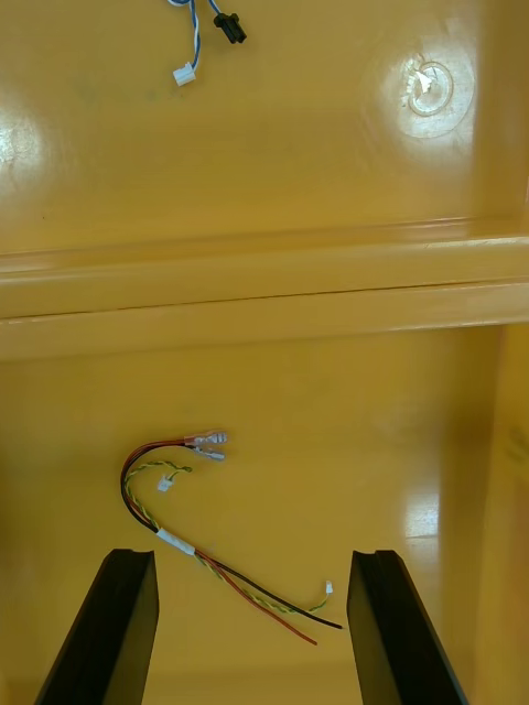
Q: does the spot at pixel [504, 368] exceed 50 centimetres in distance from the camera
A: no
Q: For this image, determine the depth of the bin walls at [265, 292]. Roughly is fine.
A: 15 centimetres
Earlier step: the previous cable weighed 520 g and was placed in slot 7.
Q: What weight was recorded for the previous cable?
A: The previous cable weighed 520 g.
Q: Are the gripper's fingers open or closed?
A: Open
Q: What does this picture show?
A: Two black gripper fingers are above a yellow bin holding a bundle of coloured wires, with part of another wire bundle in a second yellow bin beyond it.
